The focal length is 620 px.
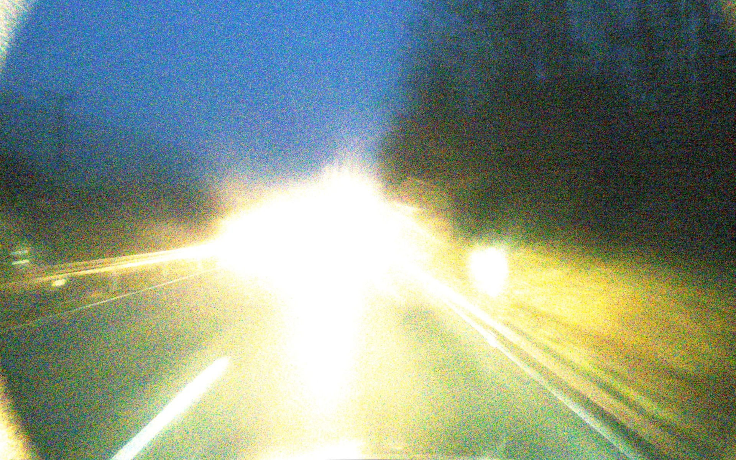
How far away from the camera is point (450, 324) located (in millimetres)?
9742

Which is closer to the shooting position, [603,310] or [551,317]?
[603,310]

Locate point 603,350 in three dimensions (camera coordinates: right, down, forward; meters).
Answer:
(2.63, 1.35, 7.10)

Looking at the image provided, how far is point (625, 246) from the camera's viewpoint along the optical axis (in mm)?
11907

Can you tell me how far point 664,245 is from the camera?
10538mm

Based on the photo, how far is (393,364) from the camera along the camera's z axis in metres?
6.90

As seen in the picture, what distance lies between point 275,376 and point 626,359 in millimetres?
3718

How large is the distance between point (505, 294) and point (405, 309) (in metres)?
2.15

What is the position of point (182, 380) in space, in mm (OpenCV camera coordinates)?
(-1894, 1451, 6124)

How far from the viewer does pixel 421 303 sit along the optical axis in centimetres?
1278

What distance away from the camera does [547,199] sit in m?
19.1

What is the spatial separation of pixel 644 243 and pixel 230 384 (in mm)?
8291

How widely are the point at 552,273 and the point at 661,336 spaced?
5.45m

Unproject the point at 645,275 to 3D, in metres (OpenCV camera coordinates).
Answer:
(4.15, 0.71, 9.47)

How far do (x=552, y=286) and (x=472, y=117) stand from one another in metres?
18.9

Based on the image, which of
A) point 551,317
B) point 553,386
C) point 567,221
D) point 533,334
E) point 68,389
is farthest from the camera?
point 567,221

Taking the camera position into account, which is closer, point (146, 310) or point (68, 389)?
point (68, 389)

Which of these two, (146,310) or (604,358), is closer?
(604,358)

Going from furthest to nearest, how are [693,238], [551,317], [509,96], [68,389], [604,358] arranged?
[509,96] → [693,238] → [551,317] → [604,358] → [68,389]

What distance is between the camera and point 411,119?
135 feet

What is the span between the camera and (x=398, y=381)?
6505 millimetres

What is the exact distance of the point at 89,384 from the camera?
5953mm

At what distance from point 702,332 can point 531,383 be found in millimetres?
1949
